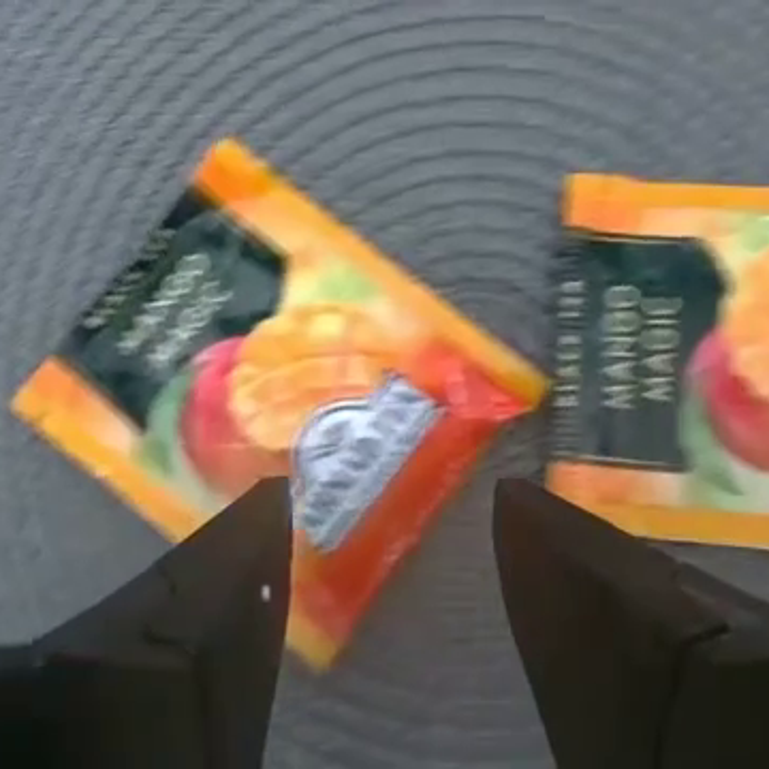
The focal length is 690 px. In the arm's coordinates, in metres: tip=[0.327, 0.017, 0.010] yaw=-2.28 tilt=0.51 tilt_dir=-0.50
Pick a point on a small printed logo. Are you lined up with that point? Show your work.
Small printed logo: at (362, 436)
Spot straight below the gripper: (402, 505)
Gap right in the image ≈ -0.007 m
Gap up in the image ≈ 0.011 m
Image right, in the arm's axes = (cos(yaw), sin(yaw)) = (cos(-2.28), sin(-2.28)) = (-0.651, -0.759)
Image up, in the arm's axes = (-sin(yaw), cos(yaw)) = (0.759, -0.651)
Move = gap right · image right + gap up · image up = -0.007 · (-0.651, -0.759) + 0.011 · (0.759, -0.651) = (0.013, -0.002) m
New position = tip + move = (0.327, 0.017) + (0.013, -0.002) = (0.340, 0.015) m
Distance to move = √(0.013² + (-0.002)²) = 0.013 m
Lined up (within 0.02 m)? 0.013 < 0.02, so yes
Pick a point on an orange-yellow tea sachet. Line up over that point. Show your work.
Orange-yellow tea sachet: at (265, 359)
Spot straight below the gripper: (402, 505)
Gap right in the image ≈ -0.025 m
Gap up in the image ≈ 0.026 m
Image right, in the arm's axes = (cos(yaw), sin(yaw)) = (cos(-2.28), sin(-2.28)) = (-0.651, -0.759)
Image up, in the arm's axes = (-sin(yaw), cos(yaw)) = (0.759, -0.651)
Move = gap right · image right + gap up · image up = -0.025 · (-0.651, -0.759) + 0.026 · (0.759, -0.651) = (0.036, 0.002) m
New position = tip + move = (0.327, 0.017) + (0.036, 0.002) = (0.363, 0.019) m
Distance to move = √(0.036² + 0.002²) = 0.036 m
Already lined up (within 0.02 m)? 0.036 ≥ 0.02, so no
